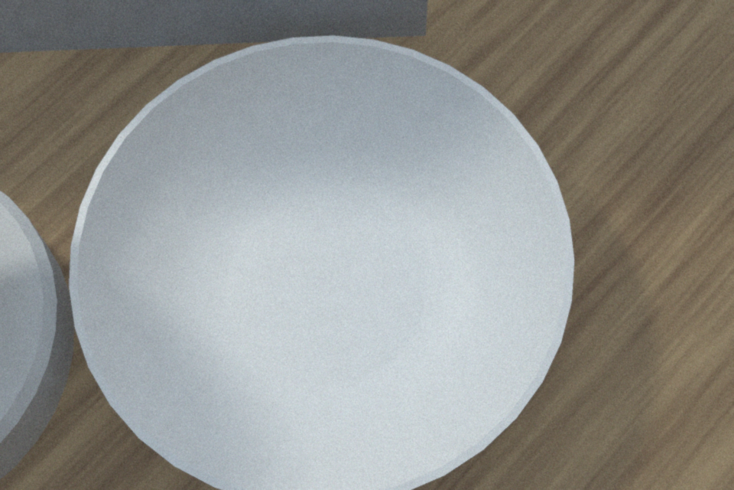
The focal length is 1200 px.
Tell me the distance from the viewpoint to the bowl at (321, 269). [cm] Answer in JSON. Answer: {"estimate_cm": 48.0}
Depth of the spot at pixel (100, 459) from the viewer? [cm] Answer in JSON. Answer: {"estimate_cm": 45.6}
Can you tell how far the spot at pixel (226, 194) is from the camera? [cm] Answer in JSON. Answer: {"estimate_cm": 48.9}
How far does the spot at pixel (243, 357) lie from the point of view of this shot? [cm] Answer in JSON. Answer: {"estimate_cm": 46.6}
Distance of the spot at pixel (251, 82) from camera < 90cm? Answer in JSON. Answer: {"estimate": true}
What distance separates the spot at pixel (530, 187) from the camera? [cm] Answer in JSON. Answer: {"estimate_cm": 46.1}
How far is the bowl at (321, 269) to the spot at pixel (226, 194)? [cm] Answer in JSON. Answer: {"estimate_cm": 5.0}
